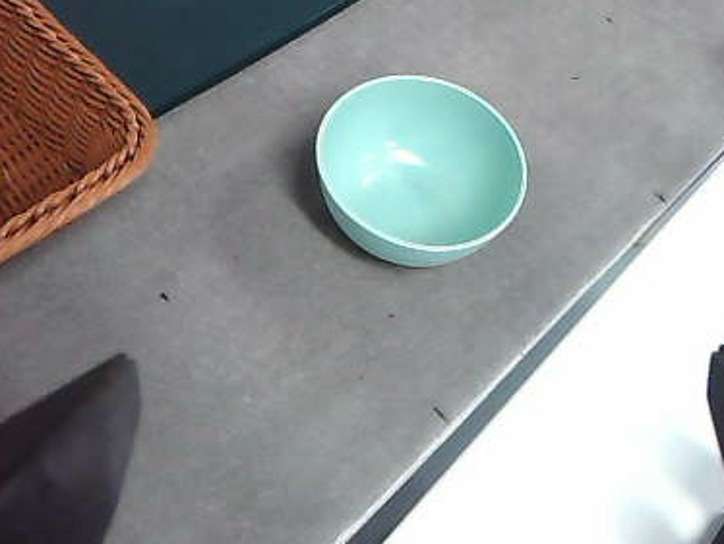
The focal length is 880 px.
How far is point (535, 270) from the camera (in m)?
0.53
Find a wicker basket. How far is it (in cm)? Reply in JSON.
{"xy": [70, 134], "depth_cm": 48.0}
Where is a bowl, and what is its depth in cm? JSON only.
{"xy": [422, 171], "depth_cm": 54.7}
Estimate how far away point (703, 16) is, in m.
0.71
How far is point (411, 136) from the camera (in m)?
0.55
